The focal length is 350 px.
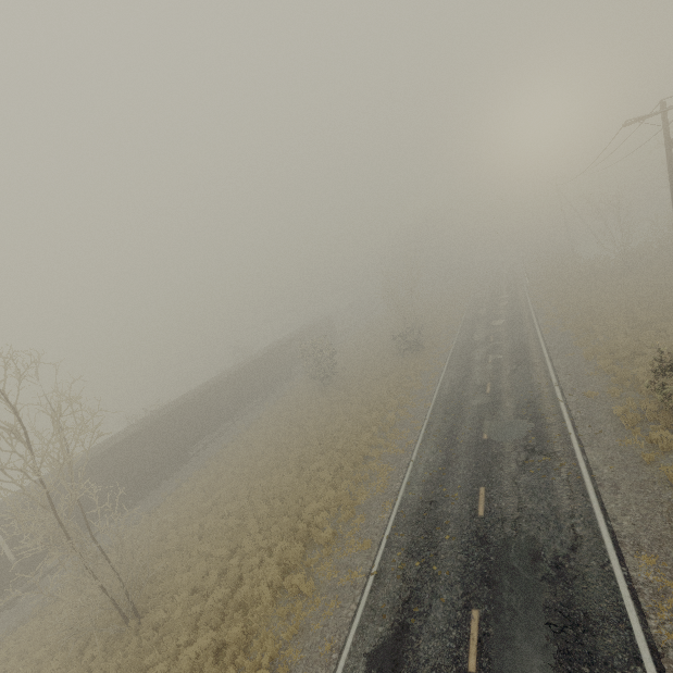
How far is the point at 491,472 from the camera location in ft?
48.7

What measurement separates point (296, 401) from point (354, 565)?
881 inches

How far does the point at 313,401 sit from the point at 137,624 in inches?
797

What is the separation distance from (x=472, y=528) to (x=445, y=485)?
2.76 m

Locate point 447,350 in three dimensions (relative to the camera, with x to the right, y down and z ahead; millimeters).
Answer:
(10558, 1397, 33215)

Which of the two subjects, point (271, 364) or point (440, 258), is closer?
point (271, 364)

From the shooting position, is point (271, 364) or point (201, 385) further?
point (271, 364)

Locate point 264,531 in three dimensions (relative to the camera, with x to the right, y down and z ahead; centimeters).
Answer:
(-363, 985, 1759)

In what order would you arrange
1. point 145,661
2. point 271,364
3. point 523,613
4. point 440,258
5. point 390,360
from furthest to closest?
1. point 440,258
2. point 271,364
3. point 390,360
4. point 145,661
5. point 523,613

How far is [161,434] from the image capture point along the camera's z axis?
90.1 ft

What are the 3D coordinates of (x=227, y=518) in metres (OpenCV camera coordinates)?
(-6.30, 10.52, 20.13)

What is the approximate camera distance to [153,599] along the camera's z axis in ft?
51.0

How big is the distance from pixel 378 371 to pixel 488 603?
25.0m

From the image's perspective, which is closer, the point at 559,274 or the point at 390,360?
the point at 390,360

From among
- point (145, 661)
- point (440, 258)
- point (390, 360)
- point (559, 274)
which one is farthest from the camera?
point (440, 258)

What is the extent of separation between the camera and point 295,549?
48.8 feet

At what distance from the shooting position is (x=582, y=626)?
28.2ft

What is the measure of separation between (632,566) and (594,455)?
513cm

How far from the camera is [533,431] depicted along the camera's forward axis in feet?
54.2
